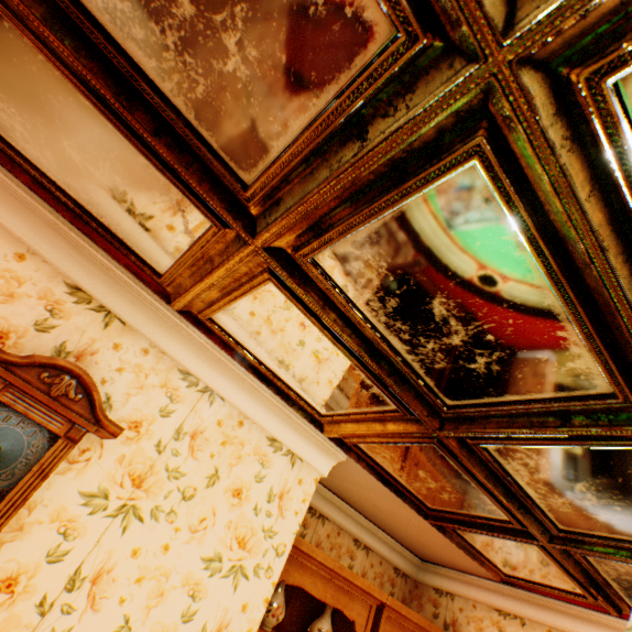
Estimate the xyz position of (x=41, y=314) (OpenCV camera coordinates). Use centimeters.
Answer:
(-149, -1, 196)

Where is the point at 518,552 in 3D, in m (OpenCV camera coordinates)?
(1.71, 1.99, 2.92)

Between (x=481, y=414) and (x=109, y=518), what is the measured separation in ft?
6.65

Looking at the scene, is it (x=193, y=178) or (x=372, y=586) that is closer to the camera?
(x=193, y=178)

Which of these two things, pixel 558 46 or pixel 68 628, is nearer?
pixel 558 46

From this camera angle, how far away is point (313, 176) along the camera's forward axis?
1.15 metres

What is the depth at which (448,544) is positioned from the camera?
12.0ft

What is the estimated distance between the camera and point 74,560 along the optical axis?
1.79 m

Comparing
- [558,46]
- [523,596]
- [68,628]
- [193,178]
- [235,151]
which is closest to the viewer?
[558,46]

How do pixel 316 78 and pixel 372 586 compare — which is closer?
pixel 316 78

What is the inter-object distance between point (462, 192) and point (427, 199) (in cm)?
10

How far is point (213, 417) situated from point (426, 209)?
197 cm

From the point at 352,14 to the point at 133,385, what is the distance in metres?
2.11

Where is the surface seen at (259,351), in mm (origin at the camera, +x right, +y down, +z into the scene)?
(-356, 225, 2239)

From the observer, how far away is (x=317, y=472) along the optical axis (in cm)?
283

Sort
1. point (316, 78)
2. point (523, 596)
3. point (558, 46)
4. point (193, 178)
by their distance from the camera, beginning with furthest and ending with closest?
1. point (523, 596)
2. point (193, 178)
3. point (316, 78)
4. point (558, 46)

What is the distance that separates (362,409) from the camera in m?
2.22

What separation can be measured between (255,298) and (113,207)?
2.70 ft

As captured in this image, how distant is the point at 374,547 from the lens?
14.0 feet

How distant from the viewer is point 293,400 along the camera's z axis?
8.26 feet

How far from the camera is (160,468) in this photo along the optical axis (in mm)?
2133

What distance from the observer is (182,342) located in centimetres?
235

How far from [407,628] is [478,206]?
13.6ft
